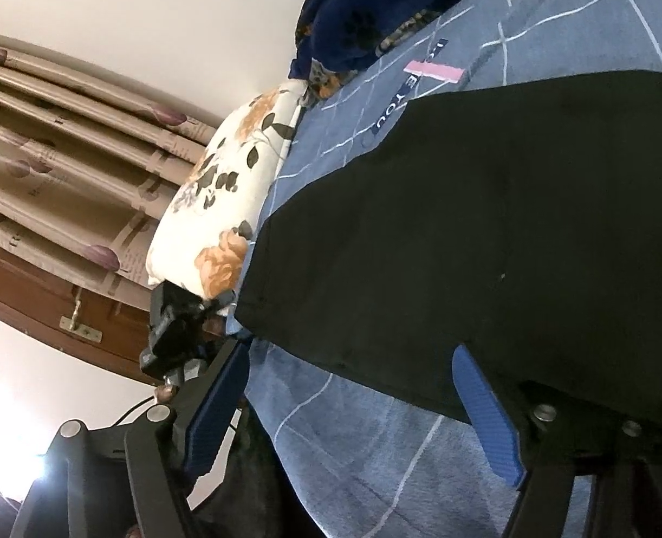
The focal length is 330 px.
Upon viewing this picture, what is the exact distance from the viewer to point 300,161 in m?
0.593

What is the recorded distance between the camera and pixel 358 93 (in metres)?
0.476

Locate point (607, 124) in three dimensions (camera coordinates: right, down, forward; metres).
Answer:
(0.131, -0.068, 0.107)

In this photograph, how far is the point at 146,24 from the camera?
2.180 ft

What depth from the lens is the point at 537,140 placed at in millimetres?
146

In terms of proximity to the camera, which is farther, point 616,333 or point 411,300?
point 411,300

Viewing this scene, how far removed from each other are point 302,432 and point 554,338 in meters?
0.195

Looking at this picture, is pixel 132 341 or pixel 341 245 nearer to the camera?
pixel 341 245

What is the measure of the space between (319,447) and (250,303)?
0.250 metres

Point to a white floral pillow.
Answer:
[227,193]

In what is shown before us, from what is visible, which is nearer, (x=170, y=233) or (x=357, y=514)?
(x=357, y=514)

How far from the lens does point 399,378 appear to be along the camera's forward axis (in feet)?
0.620

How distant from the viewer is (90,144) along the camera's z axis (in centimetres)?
88.8

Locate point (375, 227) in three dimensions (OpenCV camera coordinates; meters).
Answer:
(0.035, -0.032, 0.256)

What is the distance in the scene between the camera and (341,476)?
0.180 meters

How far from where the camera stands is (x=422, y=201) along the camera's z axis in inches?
8.55

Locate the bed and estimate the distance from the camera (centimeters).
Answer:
(378, 458), 17.2 centimeters

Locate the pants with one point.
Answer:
[541,214]

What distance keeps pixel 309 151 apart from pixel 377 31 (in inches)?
9.80

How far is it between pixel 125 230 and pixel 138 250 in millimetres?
90
